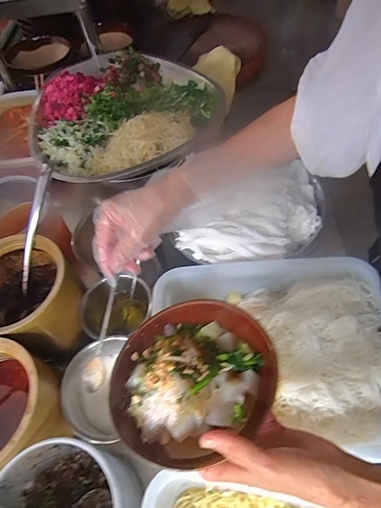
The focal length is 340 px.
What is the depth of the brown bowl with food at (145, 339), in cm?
37.4
